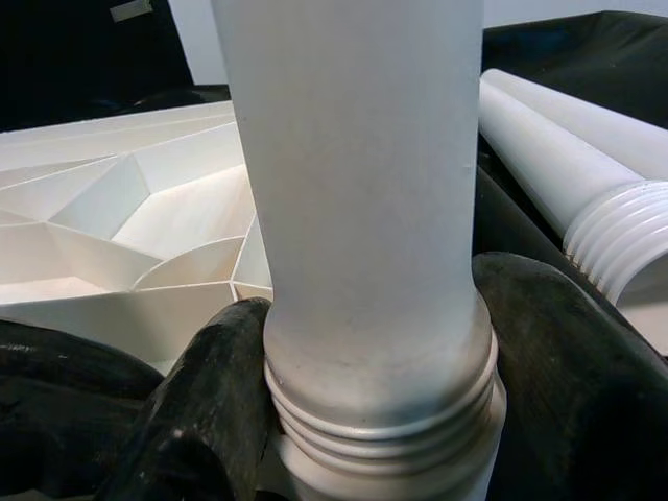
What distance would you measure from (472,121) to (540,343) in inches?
1.36

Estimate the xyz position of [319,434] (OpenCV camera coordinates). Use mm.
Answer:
(-3, 30, 66)

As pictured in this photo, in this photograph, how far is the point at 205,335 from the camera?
2.90 inches

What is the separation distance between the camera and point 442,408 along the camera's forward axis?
2.54 inches

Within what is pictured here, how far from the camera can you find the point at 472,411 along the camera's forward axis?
2.70 inches

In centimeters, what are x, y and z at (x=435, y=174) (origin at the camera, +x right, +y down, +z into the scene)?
(1.3, -1.0, 5.6)

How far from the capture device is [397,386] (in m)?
0.062

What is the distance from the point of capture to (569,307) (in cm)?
6.5

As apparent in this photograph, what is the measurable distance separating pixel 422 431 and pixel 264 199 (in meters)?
0.042

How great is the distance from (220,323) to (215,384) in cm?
1.7

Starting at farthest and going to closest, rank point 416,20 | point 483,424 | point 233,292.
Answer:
point 233,292 → point 483,424 → point 416,20

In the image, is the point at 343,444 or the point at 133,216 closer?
the point at 343,444

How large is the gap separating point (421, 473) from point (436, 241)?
37mm

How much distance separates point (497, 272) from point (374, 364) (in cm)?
3.2

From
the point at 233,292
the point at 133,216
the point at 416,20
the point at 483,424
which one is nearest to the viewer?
the point at 416,20

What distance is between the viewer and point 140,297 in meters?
0.146

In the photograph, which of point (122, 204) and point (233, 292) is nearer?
point (233, 292)

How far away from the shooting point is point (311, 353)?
0.217 feet

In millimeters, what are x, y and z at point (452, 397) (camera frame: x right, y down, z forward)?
(18, 23, 65)

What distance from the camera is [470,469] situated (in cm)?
6.9

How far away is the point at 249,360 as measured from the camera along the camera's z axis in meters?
0.070

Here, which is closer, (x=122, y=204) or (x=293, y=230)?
(x=293, y=230)

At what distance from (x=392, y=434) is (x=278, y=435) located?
0.021m
